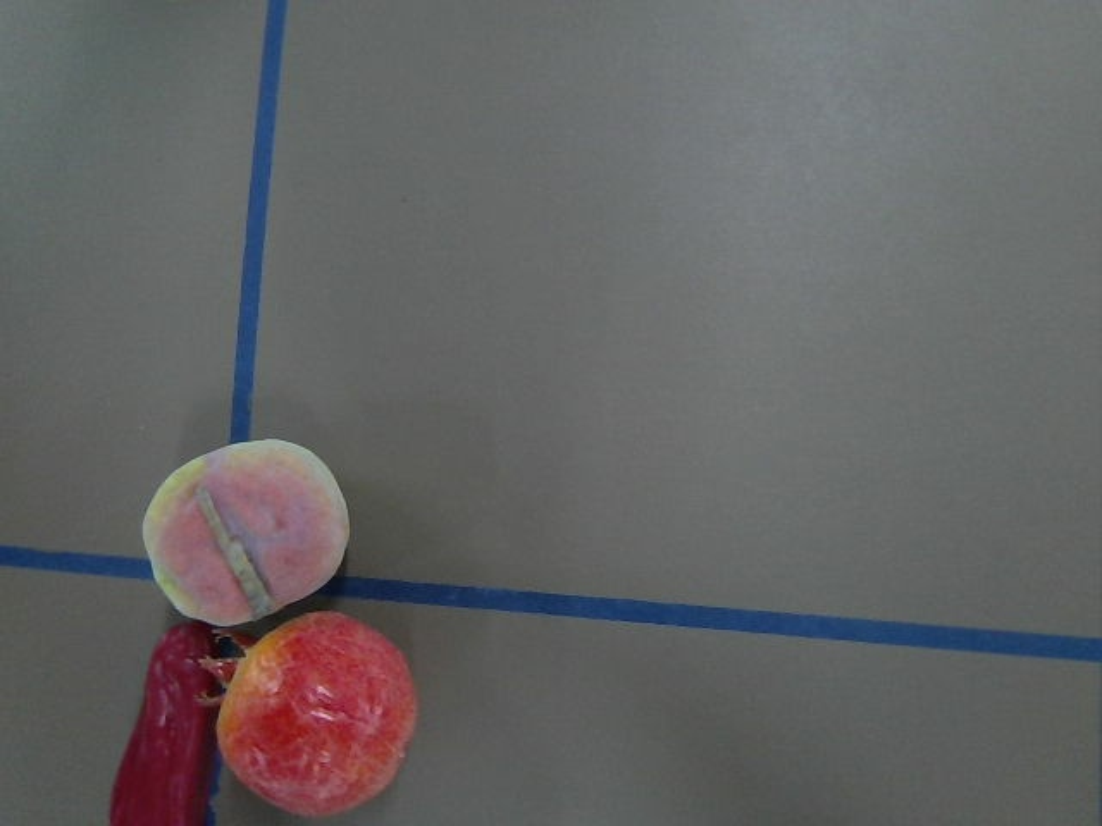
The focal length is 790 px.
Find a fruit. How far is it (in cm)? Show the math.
Position in the image: (247, 525)
Opposite edges: (213, 453), (278, 606)
Size in pixels = √((278 - 213)² + (606 - 453)²) = 166 px
Actual size ≈ 6.8 cm
Distance = focal length × actual size / size in pixels = 790 × 6.8 / 166 = 32.4 cm
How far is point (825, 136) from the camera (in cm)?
36.8
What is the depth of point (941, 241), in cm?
35.9
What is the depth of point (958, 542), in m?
0.348
